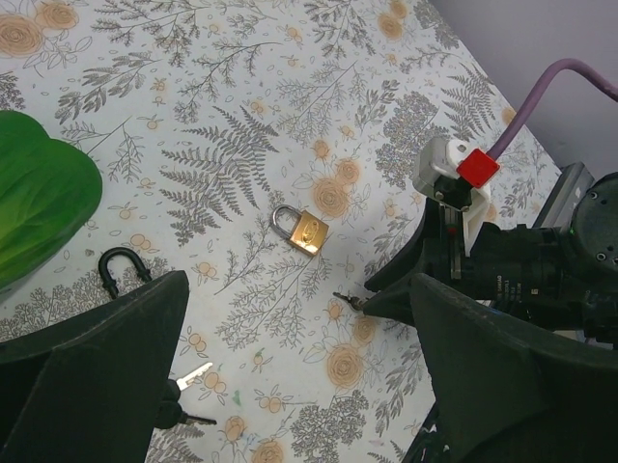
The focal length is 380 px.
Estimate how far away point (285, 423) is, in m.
0.330
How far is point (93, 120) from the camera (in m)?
0.323
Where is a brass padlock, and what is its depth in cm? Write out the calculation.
Location: (307, 235)
Endpoints: (273, 211), (323, 243)
Size in the image = √((323 - 273)² + (243 - 211)²) = 59 px
Real size ≈ 5.8 cm
Distance from the camera = focal length × real size / size in the image = 380 × 5.8 / 59 = 37.4 cm
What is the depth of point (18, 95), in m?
0.304
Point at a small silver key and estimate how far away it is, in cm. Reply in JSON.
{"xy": [185, 381], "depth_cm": 30.6}
